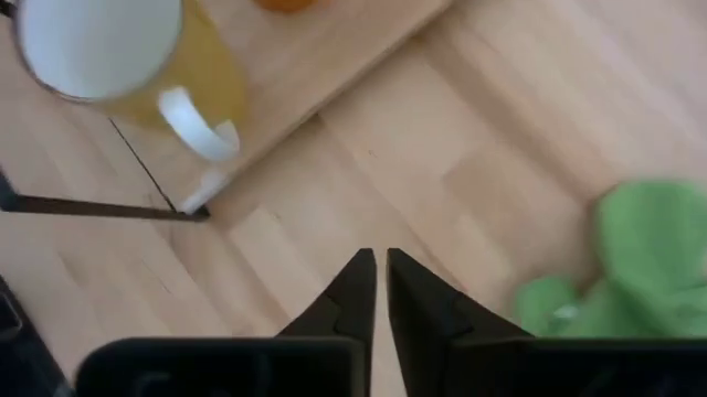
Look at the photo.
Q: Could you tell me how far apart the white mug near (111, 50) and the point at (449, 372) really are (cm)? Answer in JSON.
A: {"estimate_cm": 22.0}
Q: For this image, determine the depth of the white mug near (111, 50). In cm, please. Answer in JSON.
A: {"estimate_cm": 18.7}
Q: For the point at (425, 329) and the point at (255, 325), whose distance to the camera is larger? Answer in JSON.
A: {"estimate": "point at (255, 325)"}
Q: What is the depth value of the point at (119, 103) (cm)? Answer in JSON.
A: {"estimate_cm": 19.0}
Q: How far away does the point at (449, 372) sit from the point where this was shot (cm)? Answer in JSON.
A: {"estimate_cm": 6.2}
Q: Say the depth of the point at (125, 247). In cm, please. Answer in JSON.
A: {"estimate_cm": 34.1}
